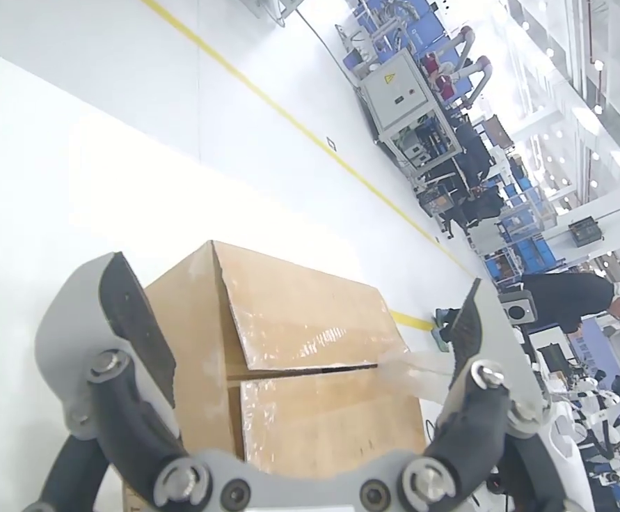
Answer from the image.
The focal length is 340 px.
What's the depth to the point at column 220, row 21, in m? Reply in plain English. 2.38 m from the camera.
How far is the point at column 220, row 21 away from the point at column 216, row 151, in m? Reply in plain English. About 1.35 m, straight-line.
depth of the point at column 303, row 336
Measure in m. Reply in plain English. Close to 0.30 m.
Camera distance of the point at column 217, row 134, in m? Reply in plain English. Close to 1.77 m.
For this photo, is the point at column 216, row 151 or the point at column 73, row 34 closer to the camera? Reply in plain English. The point at column 73, row 34 is nearer the lens.
The point at column 217, row 134 and the point at column 303, row 336: distance, in m? Reply in plain English. That's roughly 1.70 m.
So how far away from us is the point at column 442, row 241 in this picture, in m? Reply in plain English. 5.56 m, roughly.
Can you tell how far the point at column 185, row 120 is from the camera, in m? Reply in plain English. Somewhere near 1.60 m.
